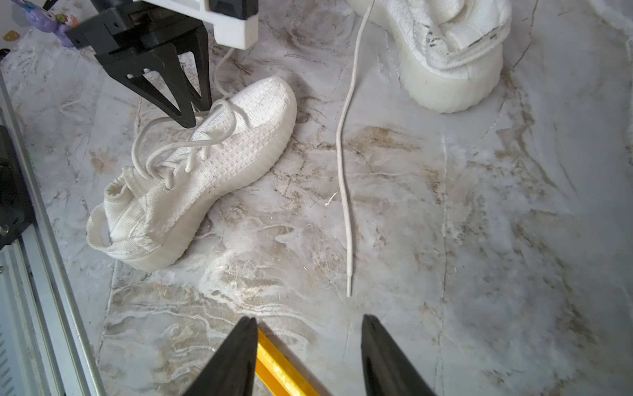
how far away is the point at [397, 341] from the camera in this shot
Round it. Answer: around 8 inches
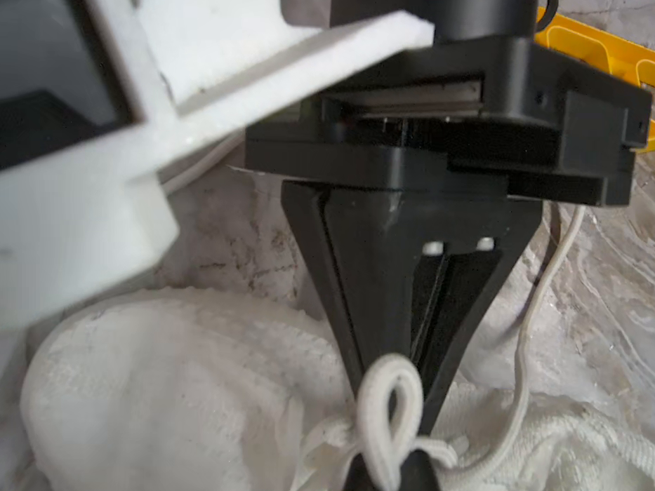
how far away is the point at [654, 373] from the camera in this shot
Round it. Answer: around 8 inches
